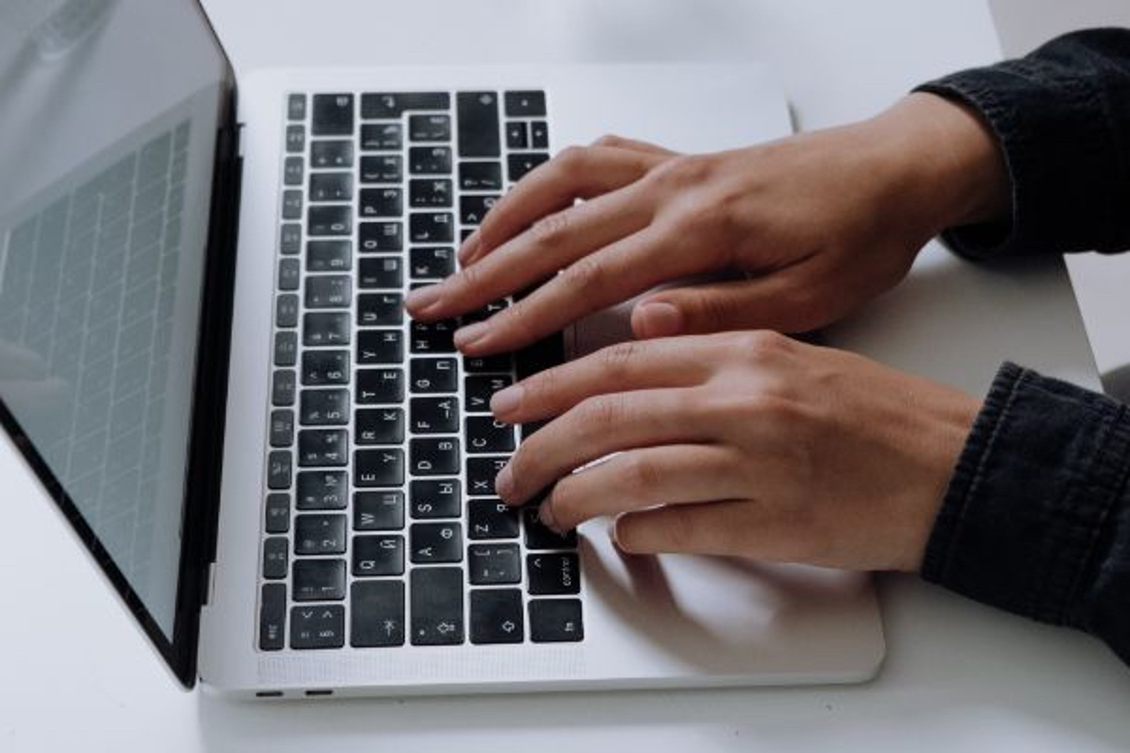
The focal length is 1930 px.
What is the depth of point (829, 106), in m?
1.062
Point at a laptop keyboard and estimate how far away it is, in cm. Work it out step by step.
Location: (398, 388)
Endpoints: (387, 95), (405, 644)
Apparent span = sqrt((405 - 387)**2 + (644 - 95)**2) = 549 px
Physical span ~ 27.0 cm
Depth = focal length * physical span / apparent span = 1930 * 27.0 / 549 = 94.9 cm
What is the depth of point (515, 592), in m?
0.902
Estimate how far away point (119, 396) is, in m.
0.859
